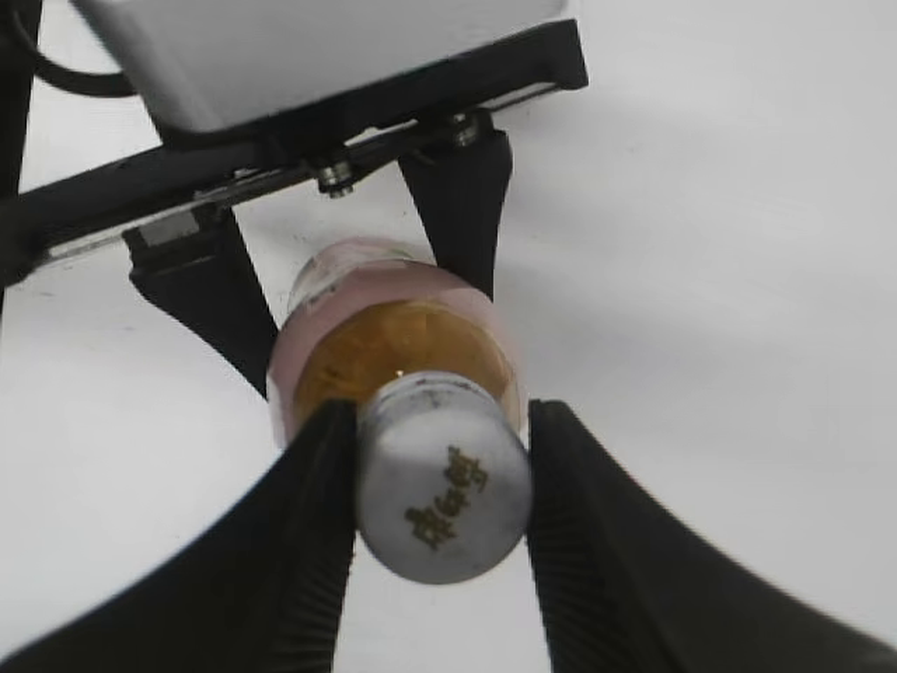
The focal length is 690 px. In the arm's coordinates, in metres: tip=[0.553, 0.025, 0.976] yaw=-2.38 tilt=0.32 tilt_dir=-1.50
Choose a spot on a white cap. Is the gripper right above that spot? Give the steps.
White cap: at (444, 494)
Going straight down, the gripper lands at: (445, 455)
Offset right in the image: about -0.002 m
Offset up in the image: about -0.002 m
Image right, in the arm's axes = (cos(yaw), sin(yaw)) = (cos(-2.38), sin(-2.38)) = (-0.724, -0.690)
Image up, in the arm's axes = (-sin(yaw), cos(yaw)) = (0.690, -0.724)
Move = offset right * image right + offset up * image up = -0.002 * (-0.724, -0.690) + (-0.002) * (0.690, -0.724) = (0.000, 0.003) m
Goal = tip + move = (0.553, 0.025) + (0.000, 0.003) = (0.553, 0.028) m
Distance to move = sqrt(0.000^2 + 0.003^2) = 0.003 m
Lined up (within 0.02 m)? 0.003 < 0.02, so yes
